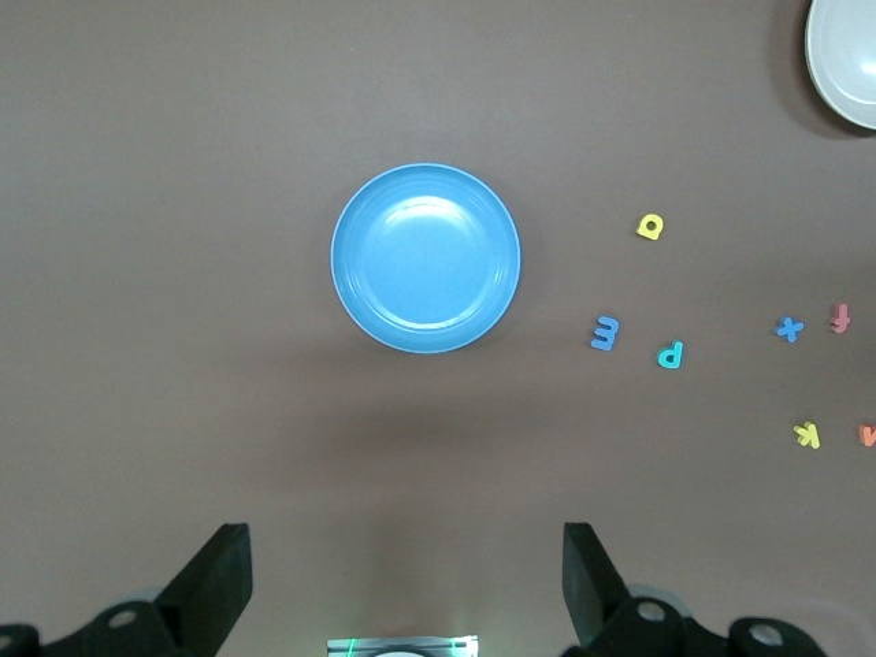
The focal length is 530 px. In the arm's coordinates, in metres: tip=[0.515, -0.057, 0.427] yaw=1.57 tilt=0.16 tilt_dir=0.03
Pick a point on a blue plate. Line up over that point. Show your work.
Blue plate: at (424, 245)
Where the gripper would land: (430, 295)
Error right in the picture ≈ -0.005 m
Error up in the picture ≈ 0.054 m
Picture right, in the arm's axes = (cos(yaw), sin(yaw)) = (cos(1.57), sin(1.57)) = (0.001, 1.000)
Picture up, in the arm's axes = (-sin(yaw), cos(yaw)) = (-1.000, 0.001)
Move = error right × picture right + error up × picture up = -0.005 × (0.001, 1.000) + 0.054 × (-1.000, 0.001) = (-0.054, -0.005) m
Target = tip + move = (0.515, -0.057) + (-0.054, -0.005) = (0.461, -0.062) m
Length of the move = √((-0.054)² + (-0.005)²) = 0.054 m
Lined up already (within 0.02 m)? 0.054 ≥ 0.02, so no
